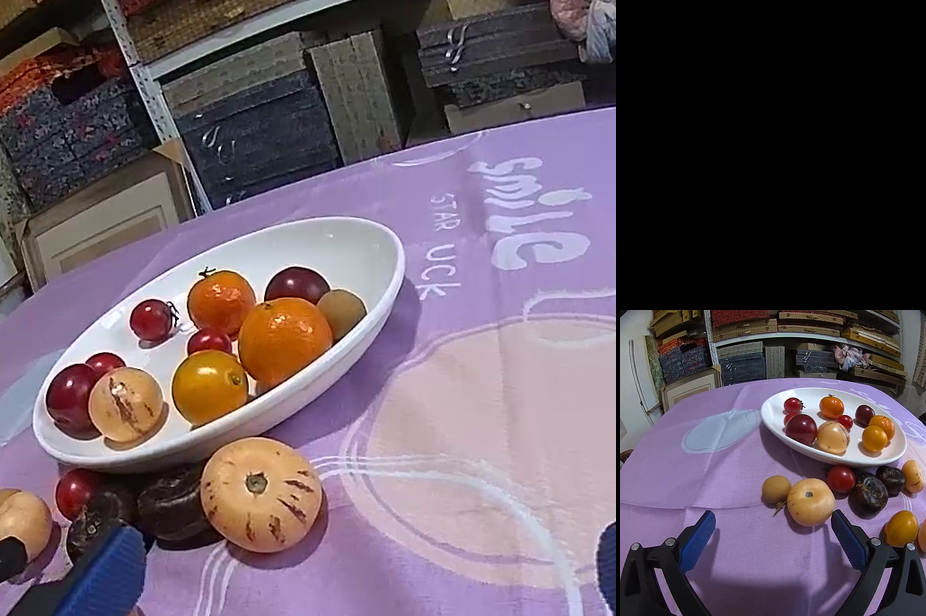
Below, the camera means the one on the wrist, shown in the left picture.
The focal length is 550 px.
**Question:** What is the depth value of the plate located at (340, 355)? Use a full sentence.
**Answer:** Relative to the camera, the plate located at (340, 355) sits at a depth of 24.9 centimetres.

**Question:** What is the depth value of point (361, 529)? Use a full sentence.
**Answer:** Relative to the camera, point (361, 529) sits at a depth of 19.7 centimetres.

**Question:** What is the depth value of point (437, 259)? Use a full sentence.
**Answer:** Relative to the camera, point (437, 259) sits at a depth of 38.0 centimetres.

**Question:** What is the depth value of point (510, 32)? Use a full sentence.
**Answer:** Relative to the camera, point (510, 32) sits at a depth of 116.1 centimetres.

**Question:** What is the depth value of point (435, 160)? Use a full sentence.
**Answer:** Relative to the camera, point (435, 160) sits at a depth of 60.6 centimetres.

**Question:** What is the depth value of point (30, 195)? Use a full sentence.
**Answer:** Relative to the camera, point (30, 195) sits at a depth of 170.7 centimetres.

